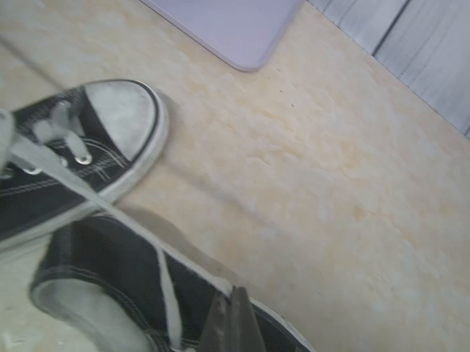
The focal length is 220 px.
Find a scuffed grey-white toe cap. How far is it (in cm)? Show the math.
Position in the image: (125, 103)
Edges: (109, 80), (149, 140)
Apparent size = √((149 - 109)² + (140 - 80)²) = 72 px
Real size ≈ 5.6 cm
Depth = focal length × real size / apparent size = 220 × 5.6 / 72 = 17.1 cm
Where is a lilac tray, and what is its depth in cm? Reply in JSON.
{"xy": [232, 4], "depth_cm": 30.4}
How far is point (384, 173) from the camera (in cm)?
30.0
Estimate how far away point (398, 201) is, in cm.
29.1
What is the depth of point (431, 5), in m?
0.335
